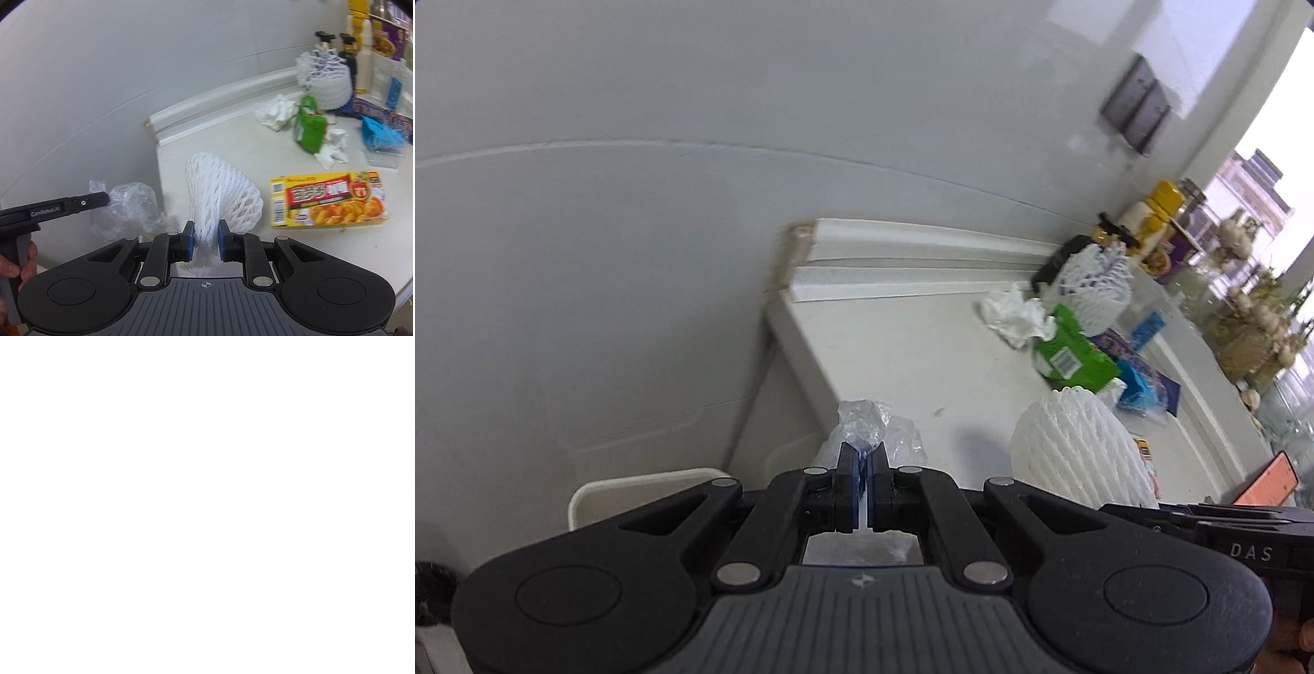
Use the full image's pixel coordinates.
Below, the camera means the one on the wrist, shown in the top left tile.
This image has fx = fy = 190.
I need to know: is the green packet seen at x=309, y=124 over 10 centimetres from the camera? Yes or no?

Yes

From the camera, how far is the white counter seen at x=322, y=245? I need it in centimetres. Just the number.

21.4

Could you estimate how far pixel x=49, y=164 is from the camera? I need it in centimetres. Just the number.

35.2

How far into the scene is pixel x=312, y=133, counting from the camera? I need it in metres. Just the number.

0.254

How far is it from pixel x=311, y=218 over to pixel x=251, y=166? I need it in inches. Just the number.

5.3

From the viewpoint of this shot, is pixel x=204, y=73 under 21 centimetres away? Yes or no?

No

